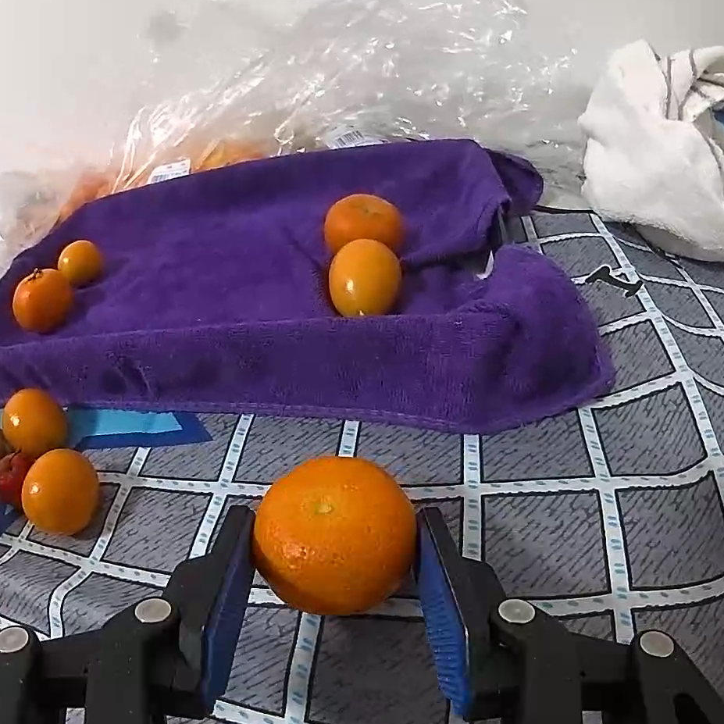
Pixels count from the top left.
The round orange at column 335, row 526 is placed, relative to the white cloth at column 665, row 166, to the left in this shot.
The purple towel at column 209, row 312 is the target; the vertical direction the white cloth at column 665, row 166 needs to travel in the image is down.
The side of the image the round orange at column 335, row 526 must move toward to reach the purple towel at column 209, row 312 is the left.
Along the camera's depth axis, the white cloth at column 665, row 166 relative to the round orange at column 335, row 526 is farther.
